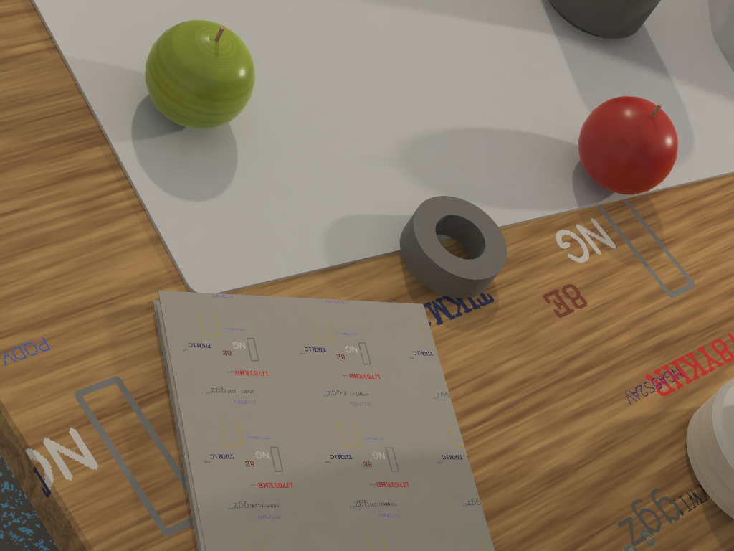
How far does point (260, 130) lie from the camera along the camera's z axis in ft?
3.112

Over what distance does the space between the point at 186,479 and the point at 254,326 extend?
3.91 inches

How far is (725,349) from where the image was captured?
100.2cm

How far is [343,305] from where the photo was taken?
88.4cm

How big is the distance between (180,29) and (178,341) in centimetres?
18.5

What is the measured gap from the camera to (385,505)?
816mm

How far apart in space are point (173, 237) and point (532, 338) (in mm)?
219

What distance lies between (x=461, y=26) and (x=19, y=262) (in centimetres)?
38.6

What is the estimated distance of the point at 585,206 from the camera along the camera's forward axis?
1026mm

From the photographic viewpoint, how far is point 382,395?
0.857 meters

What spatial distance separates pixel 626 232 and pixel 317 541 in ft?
1.130

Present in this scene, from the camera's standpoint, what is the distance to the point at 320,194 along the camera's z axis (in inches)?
36.88

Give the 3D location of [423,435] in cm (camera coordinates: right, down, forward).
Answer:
(3.0, 8.4, 85.2)

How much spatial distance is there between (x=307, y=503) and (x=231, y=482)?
0.040m

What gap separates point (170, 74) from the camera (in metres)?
0.886

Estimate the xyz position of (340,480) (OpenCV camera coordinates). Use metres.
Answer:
(-0.013, 0.103, 0.814)

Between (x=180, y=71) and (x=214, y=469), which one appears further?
(x=180, y=71)

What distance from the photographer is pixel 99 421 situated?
31.07 inches

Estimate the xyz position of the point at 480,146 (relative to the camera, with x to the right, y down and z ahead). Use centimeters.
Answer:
(7.1, -8.1, 101.9)

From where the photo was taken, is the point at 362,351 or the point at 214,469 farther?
the point at 362,351

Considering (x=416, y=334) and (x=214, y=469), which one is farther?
(x=416, y=334)
